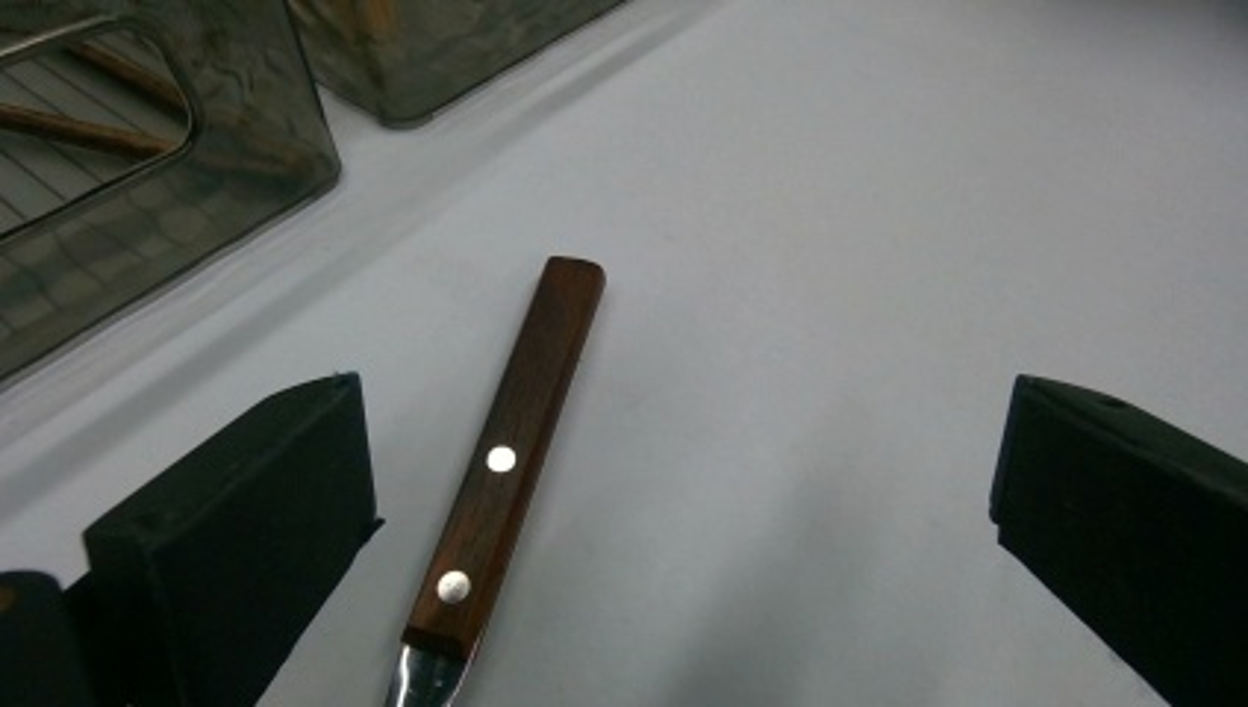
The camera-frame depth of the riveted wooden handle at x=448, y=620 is 11.5 centimeters.
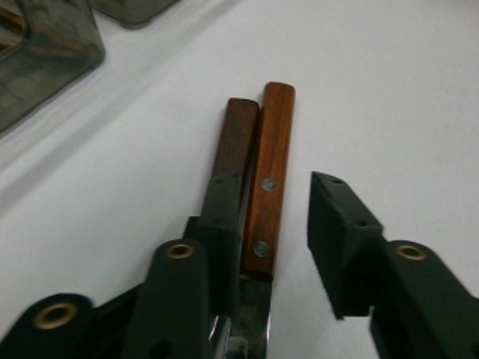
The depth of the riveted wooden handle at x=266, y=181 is 12.4 centimeters.
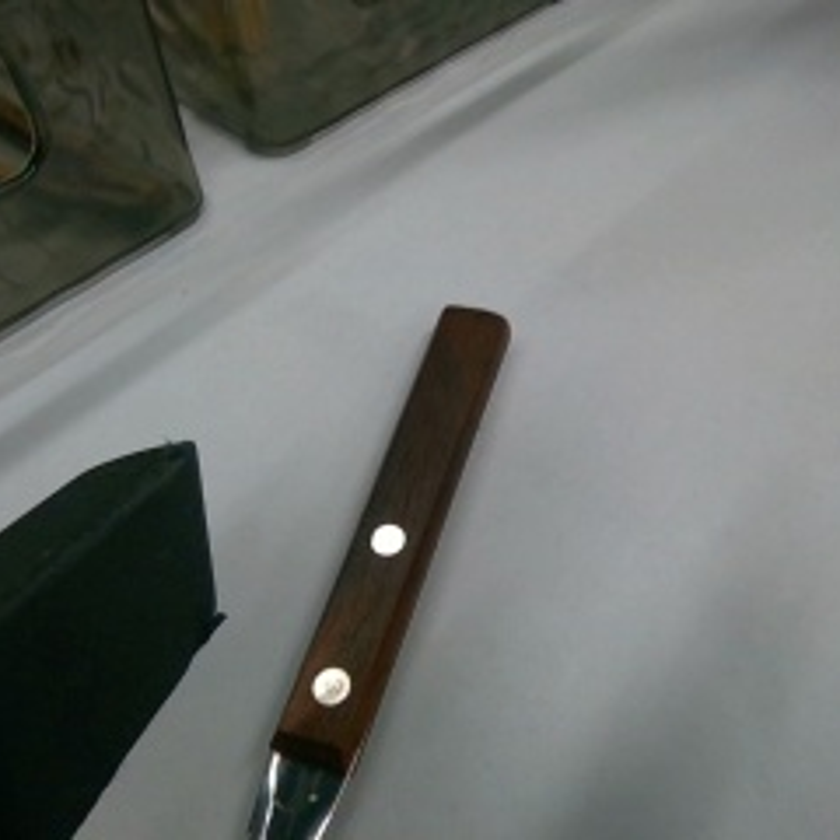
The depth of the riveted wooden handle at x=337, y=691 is 12.0 centimeters.
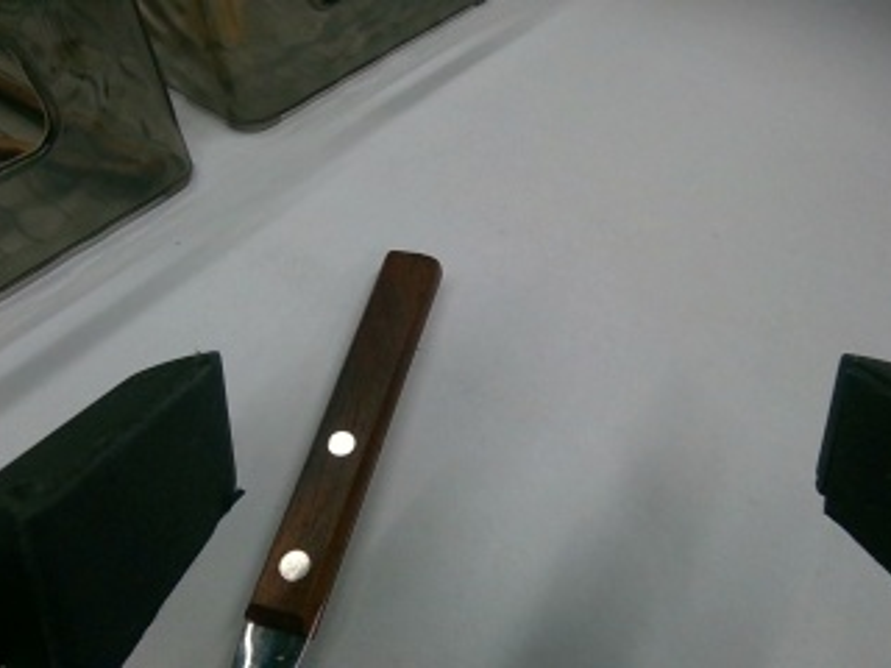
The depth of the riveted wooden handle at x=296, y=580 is 11.6 centimeters.
